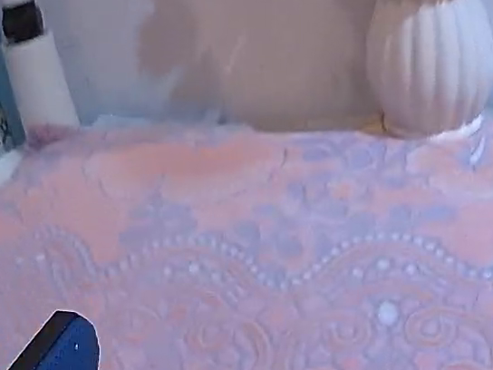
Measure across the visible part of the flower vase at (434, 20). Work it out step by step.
True span ≈ 8.1 cm
Endpoints: (371, 20), (488, 20)
Apparent span = 488 − 371 = 117 px
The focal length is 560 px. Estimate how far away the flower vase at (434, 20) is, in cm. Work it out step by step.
Distance = focal length × true span / apparent span = 560 × 8.1 / 117 = 38.8 cm
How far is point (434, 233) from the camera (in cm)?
29.5
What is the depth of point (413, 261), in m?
0.277
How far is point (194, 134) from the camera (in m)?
0.422
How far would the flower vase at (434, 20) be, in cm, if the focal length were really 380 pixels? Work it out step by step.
Distance = focal length × true span / apparent span = 380 × 8.1 / 117 = 26.3 cm
